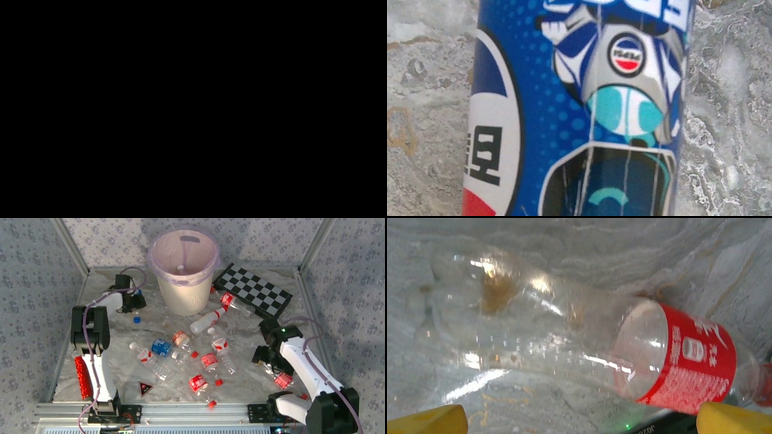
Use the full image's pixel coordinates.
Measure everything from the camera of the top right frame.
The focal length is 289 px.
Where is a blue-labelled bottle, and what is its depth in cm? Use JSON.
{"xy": [581, 153], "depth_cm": 5.7}
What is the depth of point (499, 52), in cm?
6.5
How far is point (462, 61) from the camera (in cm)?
10.3
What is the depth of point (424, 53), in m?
0.100
